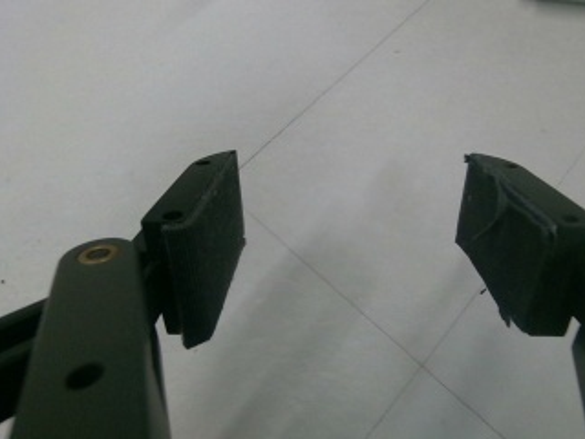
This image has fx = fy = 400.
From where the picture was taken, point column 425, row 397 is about 11 cm away.
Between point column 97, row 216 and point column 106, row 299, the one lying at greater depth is point column 97, row 216.
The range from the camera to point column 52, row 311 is 7 cm.
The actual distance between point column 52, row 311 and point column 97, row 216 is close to 9 cm.
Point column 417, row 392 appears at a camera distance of 12 cm.
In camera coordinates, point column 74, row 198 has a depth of 15 cm.
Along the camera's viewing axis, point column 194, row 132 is 16 cm out.
